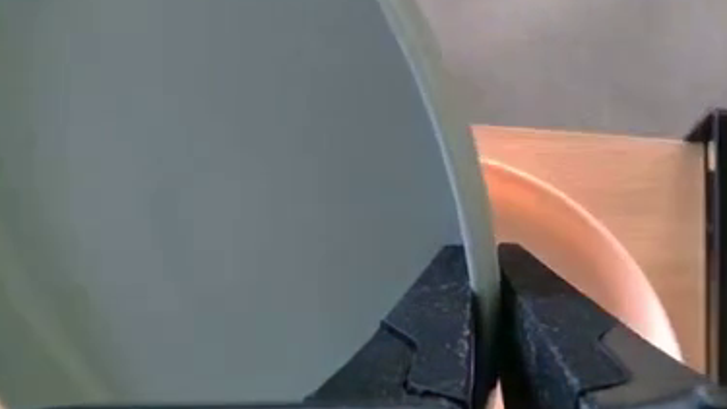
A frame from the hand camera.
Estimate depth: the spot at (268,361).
Its depth is about 15.1 cm.

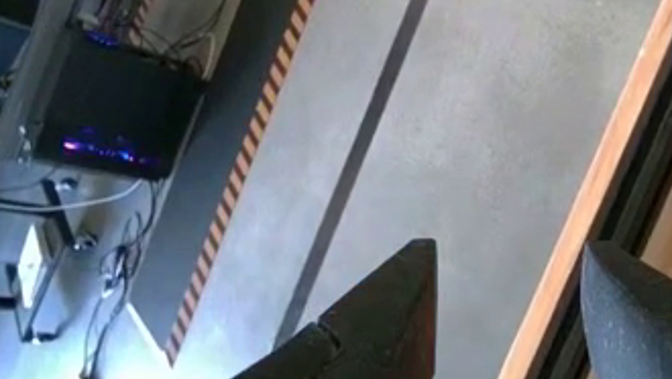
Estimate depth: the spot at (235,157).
Its depth is about 245.4 cm.

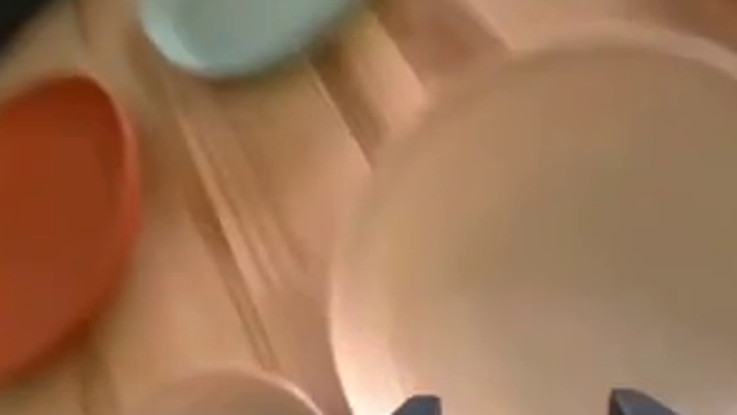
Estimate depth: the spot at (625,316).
Its depth is about 30.7 cm.

